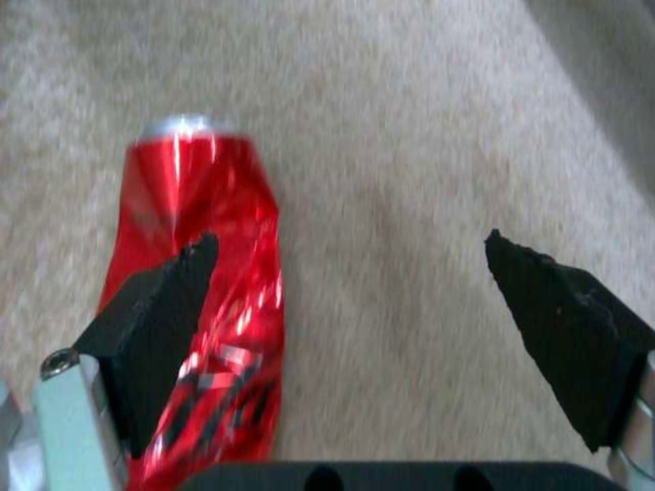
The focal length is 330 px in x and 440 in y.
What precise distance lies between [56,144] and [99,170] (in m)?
0.024

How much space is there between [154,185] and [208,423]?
0.078 m

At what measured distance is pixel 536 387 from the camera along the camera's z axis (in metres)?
0.203

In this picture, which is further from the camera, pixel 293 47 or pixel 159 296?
pixel 293 47

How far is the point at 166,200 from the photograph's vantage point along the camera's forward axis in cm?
14.1

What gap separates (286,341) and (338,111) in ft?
0.383

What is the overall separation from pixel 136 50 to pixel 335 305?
16.2cm

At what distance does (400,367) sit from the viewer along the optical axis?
186 mm

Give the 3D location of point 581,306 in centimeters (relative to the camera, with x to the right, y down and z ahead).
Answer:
(6.4, 1.1, 8.3)

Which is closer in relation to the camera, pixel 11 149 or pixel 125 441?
pixel 125 441

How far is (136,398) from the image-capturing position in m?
0.075

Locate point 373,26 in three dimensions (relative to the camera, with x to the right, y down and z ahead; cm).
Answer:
(3.3, -12.2, 24.4)

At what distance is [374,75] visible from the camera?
0.767 ft

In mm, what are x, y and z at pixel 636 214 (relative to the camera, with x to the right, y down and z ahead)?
(241, -19, 259)

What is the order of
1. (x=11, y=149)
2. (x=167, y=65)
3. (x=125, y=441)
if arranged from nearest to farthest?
(x=125, y=441) < (x=11, y=149) < (x=167, y=65)

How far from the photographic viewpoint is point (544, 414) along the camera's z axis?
7.85 inches

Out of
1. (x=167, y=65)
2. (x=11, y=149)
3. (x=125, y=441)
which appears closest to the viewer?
(x=125, y=441)

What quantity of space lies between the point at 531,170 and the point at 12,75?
0.327m

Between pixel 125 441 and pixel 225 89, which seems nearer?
pixel 125 441

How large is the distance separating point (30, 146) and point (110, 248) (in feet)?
0.190

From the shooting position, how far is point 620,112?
0.285m

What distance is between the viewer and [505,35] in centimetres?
27.8

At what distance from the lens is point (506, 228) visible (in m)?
0.228
